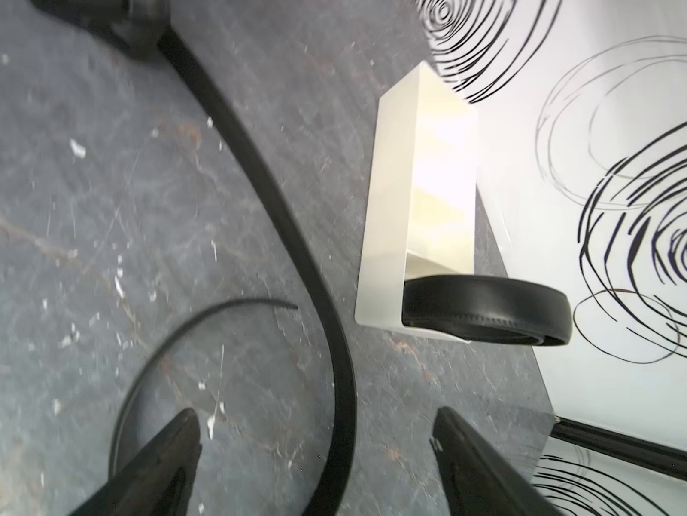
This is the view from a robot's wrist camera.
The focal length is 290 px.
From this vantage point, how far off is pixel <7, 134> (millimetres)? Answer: approx. 171 millimetres
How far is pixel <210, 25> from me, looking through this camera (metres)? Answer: approx. 0.262 metres
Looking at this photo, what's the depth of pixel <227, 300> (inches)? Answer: approx. 9.8 inches
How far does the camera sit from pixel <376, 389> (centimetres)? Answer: approx. 28.3 centimetres
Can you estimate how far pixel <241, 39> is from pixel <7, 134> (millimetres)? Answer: approx. 207 millimetres
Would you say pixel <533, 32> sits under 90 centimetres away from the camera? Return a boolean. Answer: true
